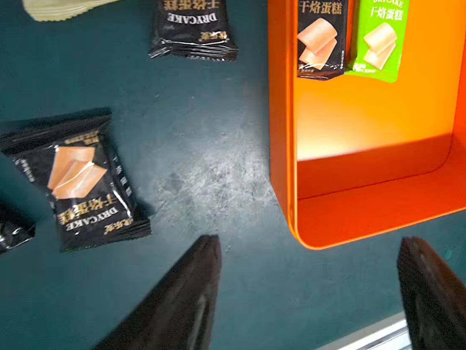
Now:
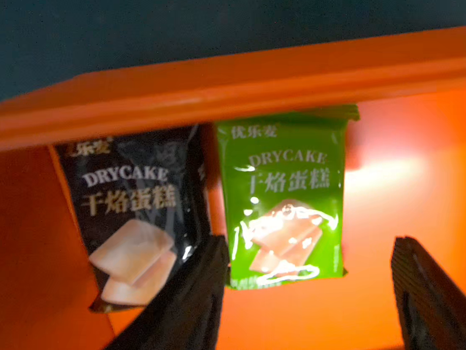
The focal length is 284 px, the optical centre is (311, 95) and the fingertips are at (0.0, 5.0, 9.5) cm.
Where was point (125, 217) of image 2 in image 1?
[317, 16]
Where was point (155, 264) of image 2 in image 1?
[327, 44]
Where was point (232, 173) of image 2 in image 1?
[365, 4]
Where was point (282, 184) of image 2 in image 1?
[383, 14]
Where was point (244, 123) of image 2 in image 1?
out of view
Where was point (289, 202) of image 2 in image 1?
[385, 24]
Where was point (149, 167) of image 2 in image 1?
out of view
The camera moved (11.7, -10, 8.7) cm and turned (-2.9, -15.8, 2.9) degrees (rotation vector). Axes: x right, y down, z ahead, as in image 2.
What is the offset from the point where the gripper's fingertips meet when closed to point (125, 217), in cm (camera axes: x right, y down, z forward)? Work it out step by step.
Match in image 1: (317, 16)
Lens distortion: small
With the camera's turn undone = (317, 16) rotated by (2.9, 15.8, -2.9) degrees = (394, -6)
Shift in x = 394 - 125 = 269 px
Pixels from centre = 394 - 311 = 83 px
Depth = (focal length · move right - pixels from centre · move ahead) / shift = (284 · 11.7 - 83 · 8.7) / 269 = (3322.8 - 722.1) / 269 = 2600.7 / 269 = 9.7 cm
Right of the camera ≈ -6.4 cm
Down from the camera ≈ 3.9 cm
From the fingertips = (right, down, depth) - fingertips = (-6.4, 3.9, 9.7) - (0.0, 5.0, 9.5) = (-6.4, -1.1, 0.2) cm
Is that point where the fingertips would close? no
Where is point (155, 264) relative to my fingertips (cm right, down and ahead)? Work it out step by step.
Match in image 1: (327, 44)
Lens distortion: small
With the camera's turn undone = (327, 44) rotated by (2.9, 15.8, -2.9) degrees = (406, 23)
Shift in x = 406 - 155 = 251 px
Pixels from centre = 406 - 311 = 95 px
Depth = (focal length · move right - pixels from centre · move ahead) / shift = (284 · 11.7 - 95 · 8.7) / 251 = (3322.8 - 826.5) / 251 = 2496.3 / 251 = 9.9 cm
Right of the camera ≈ -5.5 cm
Down from the camera ≈ 5.6 cm
From the fingertips = (right, down, depth) - fingertips = (-5.5, 5.6, 9.9) - (0.0, 5.0, 9.5) = (-5.5, 0.6, 0.4) cm
Is that point where the fingertips would close? no
